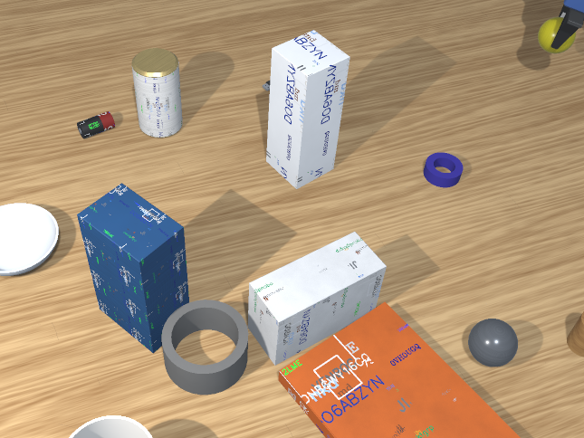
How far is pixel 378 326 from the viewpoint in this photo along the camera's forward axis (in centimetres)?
87.8

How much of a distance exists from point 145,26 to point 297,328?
70.8cm

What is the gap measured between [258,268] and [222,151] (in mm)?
225

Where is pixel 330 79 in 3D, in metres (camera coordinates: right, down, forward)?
(0.050, -0.179, 0.932)

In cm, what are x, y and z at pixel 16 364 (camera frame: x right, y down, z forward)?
(-31.8, 16.8, 83.9)

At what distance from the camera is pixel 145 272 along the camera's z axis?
2.449ft

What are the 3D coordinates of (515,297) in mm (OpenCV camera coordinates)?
(289, 101, 948)

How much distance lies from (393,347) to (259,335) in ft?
0.520

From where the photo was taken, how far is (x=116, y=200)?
0.778 meters

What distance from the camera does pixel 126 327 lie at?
2.845 ft

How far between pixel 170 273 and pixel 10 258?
0.270 m

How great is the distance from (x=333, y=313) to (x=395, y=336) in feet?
0.267

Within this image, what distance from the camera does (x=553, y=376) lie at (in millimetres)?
873

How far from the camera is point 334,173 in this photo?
1.076 m

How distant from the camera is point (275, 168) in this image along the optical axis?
42.13 inches

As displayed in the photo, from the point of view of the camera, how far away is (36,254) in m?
0.939

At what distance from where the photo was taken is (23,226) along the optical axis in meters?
0.962
